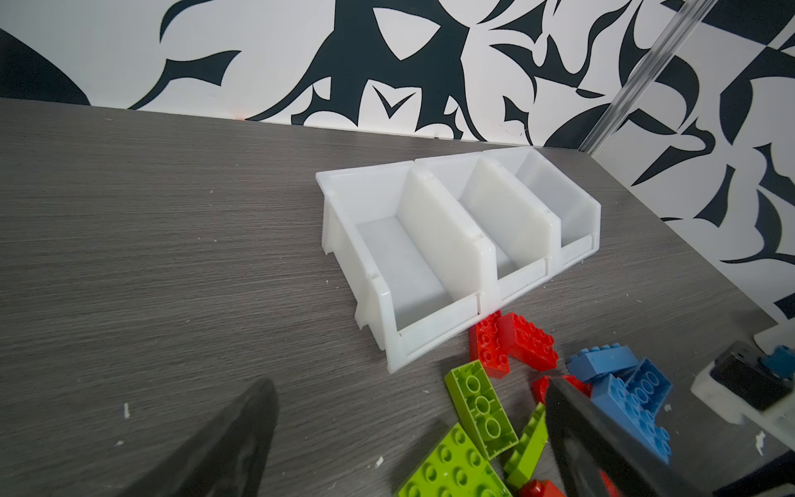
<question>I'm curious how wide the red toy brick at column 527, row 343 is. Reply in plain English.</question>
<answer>About 3.7 cm.</answer>
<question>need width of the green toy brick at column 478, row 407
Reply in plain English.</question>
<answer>Maybe 3.6 cm.</answer>
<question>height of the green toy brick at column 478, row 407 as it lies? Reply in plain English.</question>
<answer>Its top is 2.5 cm up.</answer>
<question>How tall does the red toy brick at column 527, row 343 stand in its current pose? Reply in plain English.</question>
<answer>It's 3.4 cm tall.</answer>
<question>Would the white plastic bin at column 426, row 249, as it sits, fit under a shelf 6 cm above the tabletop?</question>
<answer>Nope</answer>
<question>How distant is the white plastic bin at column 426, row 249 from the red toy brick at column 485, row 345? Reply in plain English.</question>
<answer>Somewhere around 11.9 cm.</answer>
